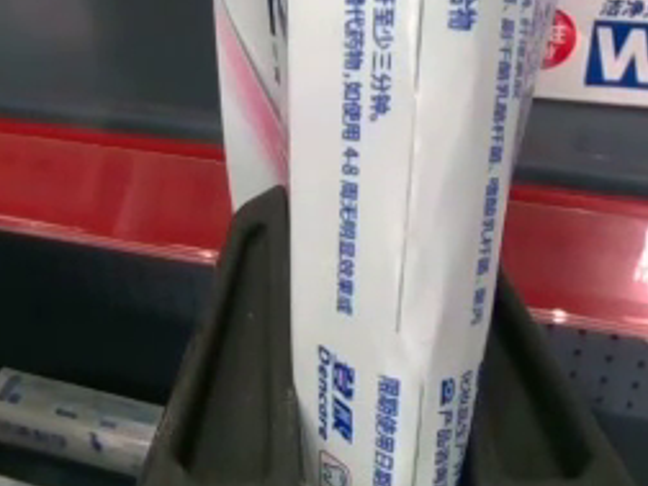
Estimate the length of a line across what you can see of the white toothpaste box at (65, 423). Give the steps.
Physical span ≈ 5.9 cm
Opposite edges: (58, 454), (75, 387)
Span in the image = √((75 − 58)² + (454 − 387)²) = 69 px
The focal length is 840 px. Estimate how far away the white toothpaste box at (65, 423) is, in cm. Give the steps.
Depth = focal length × physical span / span in the image = 840 × 5.9 / 69 = 71.8 cm
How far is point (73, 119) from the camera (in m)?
0.311
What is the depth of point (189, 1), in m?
0.384
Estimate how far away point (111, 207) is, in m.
0.308
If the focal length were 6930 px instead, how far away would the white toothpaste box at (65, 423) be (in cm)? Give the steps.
Depth = focal length × physical span / span in the image = 6930 × 5.9 / 69 = 592.6 cm
